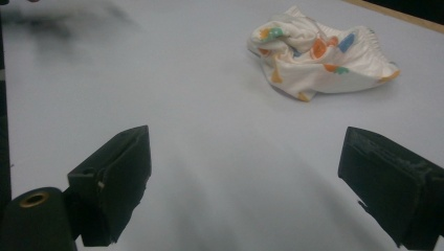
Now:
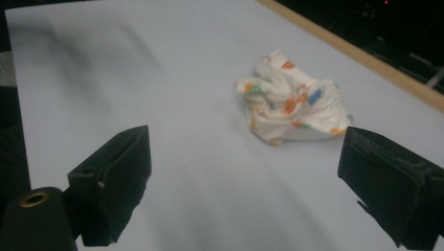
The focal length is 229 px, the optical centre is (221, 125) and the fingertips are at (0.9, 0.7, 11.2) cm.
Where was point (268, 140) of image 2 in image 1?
[296, 94]
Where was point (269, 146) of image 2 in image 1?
[297, 103]
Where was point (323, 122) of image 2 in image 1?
[360, 71]
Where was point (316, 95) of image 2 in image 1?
[349, 40]
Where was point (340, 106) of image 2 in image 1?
[379, 53]
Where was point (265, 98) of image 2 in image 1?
[287, 44]
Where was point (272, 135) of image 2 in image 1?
[300, 86]
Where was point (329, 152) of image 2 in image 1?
[374, 103]
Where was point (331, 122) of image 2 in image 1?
[370, 71]
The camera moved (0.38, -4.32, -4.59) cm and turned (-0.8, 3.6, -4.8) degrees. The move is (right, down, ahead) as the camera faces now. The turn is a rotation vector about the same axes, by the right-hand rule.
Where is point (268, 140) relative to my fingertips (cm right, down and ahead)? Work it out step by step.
Match in image 1: (296, 94)
Lens distortion: small
Without the rotation = (296, 94) rotated by (0.8, -3.6, 4.8) degrees = (283, 97)
Parallax in y = 97 - 140 = -43 px
Pixels from centre = 97 - 125 = -28 px
Depth = (focal length * move down - pixels from centre * move ahead) / parallax = (229 * (-4.32) - (-28) * (-4.59)) / (-43) = (-989.28 - 128.52) / (-43) = -1117.8 / (-43) = 26.0 cm
Right of the camera = (x - centre x) * depth / focal length = (268 - 221) * 26.0 / 229 = 5.3 cm
Down from the camera = (y - centre y) * depth / focal length = (140 - 125) * 26.0 / 229 = 1.7 cm
Offset = (right, down, depth) - fingertips = (5.3, 1.7, 26.0) - (0.9, 0.7, 11.2) = (4.4, 1.0, 14.8) cm
Between the fingers? no
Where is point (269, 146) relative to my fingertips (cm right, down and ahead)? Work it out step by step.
Match in image 1: (297, 103)
Lens distortion: small
Without the rotation = (297, 103) rotated by (0.8, -3.6, 4.8) degrees = (283, 106)
Parallax in y = 106 - 146 = -40 px
Pixels from centre = 106 - 125 = -19 px
Depth = (focal length * move down - pixels from centre * move ahead) / parallax = (229 * (-4.32) - (-19) * (-4.59)) / (-40) = (-989.28 - 87.21) / (-40) = -1076.49 / (-40) = 26.9 cm
Right of the camera = (x - centre x) * depth / focal length = (269 - 221) * 26.9 / 229 = 5.6 cm
Down from the camera = (y - centre y) * depth / focal length = (146 - 125) * 26.9 / 229 = 2.5 cm
Offset = (right, down, depth) - fingertips = (5.6, 2.5, 26.9) - (0.9, 0.7, 11.2) = (4.7, 1.8, 15.7) cm
Between the fingers? no
